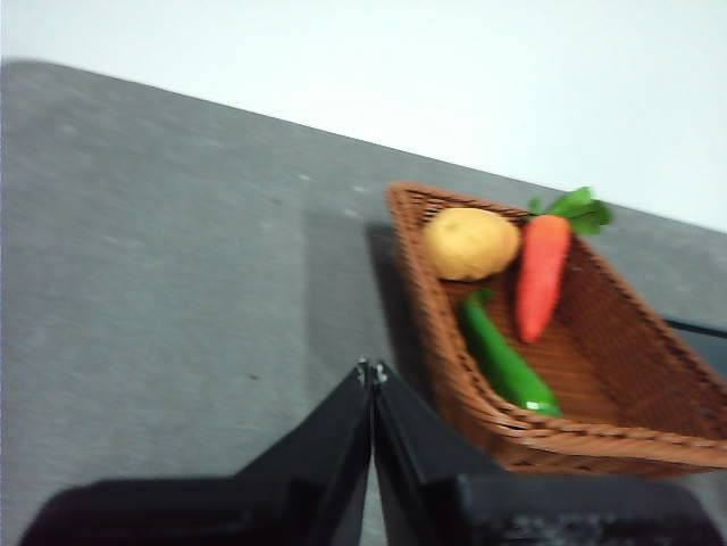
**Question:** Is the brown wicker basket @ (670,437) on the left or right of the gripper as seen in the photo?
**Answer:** right

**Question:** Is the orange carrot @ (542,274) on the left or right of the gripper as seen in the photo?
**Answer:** right

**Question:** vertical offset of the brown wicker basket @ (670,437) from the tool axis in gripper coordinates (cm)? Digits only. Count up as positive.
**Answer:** -9.8

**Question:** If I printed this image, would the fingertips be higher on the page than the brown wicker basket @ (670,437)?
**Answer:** yes

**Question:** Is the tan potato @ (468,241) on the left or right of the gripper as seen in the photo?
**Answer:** right

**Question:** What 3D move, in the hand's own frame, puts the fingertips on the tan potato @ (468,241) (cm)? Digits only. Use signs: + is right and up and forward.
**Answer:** (7.9, -5.1, 28.8)

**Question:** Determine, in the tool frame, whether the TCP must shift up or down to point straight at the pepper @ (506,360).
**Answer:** down

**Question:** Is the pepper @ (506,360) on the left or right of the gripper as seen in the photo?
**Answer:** right

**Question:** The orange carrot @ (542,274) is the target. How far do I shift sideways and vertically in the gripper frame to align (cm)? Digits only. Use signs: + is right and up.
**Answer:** (14.1, -7.8)

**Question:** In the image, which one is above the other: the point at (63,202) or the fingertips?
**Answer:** the point at (63,202)

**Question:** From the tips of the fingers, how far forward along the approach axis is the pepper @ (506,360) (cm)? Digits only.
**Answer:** 16.6

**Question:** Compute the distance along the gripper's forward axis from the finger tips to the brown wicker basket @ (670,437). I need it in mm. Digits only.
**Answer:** 102

